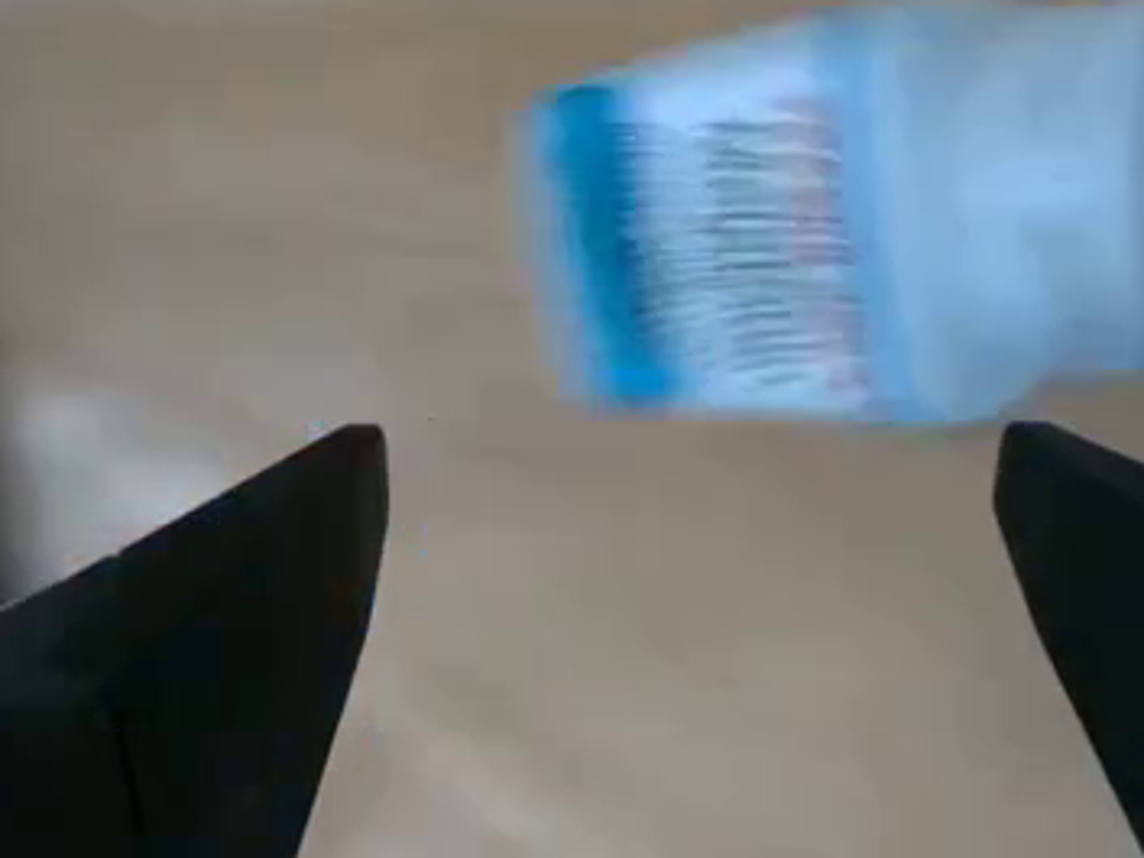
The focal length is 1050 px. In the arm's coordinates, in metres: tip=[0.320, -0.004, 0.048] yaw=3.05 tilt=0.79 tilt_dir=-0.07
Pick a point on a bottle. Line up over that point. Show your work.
Bottle: pixel (876, 212)
Where the gripper would land: (836, 378)
Error right in the picture ≈ 0.003 m
Error up in the picture ≈ 0.022 m
Picture right, in the arm's axes = (cos(yaw), sin(yaw)) = (cos(3.05), sin(3.05)) = (-0.996, 0.091)
Picture up, in the arm's axes = (-sin(yaw), cos(yaw)) = (-0.091, -0.996)
Move = error right × picture right + error up × picture up = 0.003 × (-0.996, 0.091) + 0.022 × (-0.091, -0.996) = (-0.005, -0.022) m
New position = tip + move = (0.320, -0.004) + (-0.005, -0.022) = (0.315, -0.026) m
Length of the move = √((-0.005)² + (-0.022)²) = 0.023 m
Lined up before moving (within 0.02 m)? 0.023 ≥ 0.02, so no
